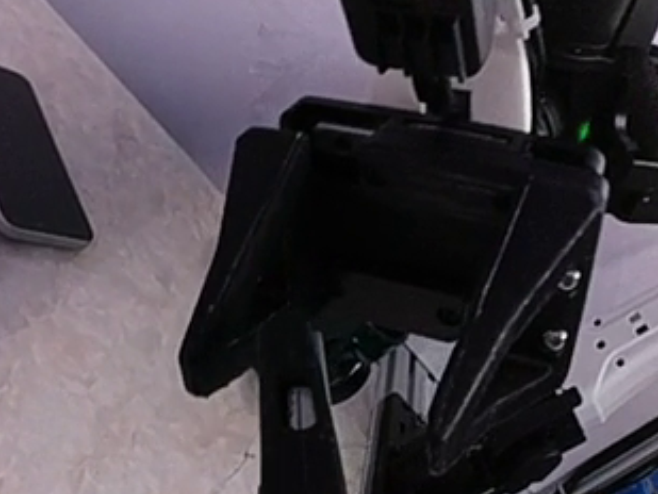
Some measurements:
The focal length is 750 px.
(1) Say the depth of the point at (299, 192).
Solution: roughly 21.4 cm
(2) Checking: how far is the point at (565, 280) from my camera right now?
Solution: roughly 19.4 cm
(3) Quick check: how far is the point at (569, 203) from the point at (612, 33)?
Solution: roughly 10.7 cm
(4) What's the depth to the point at (354, 471)?
Solution: roughly 51.5 cm
(5) how far away is the point at (284, 337) from the camera in this shot
Solution: roughly 15.1 cm
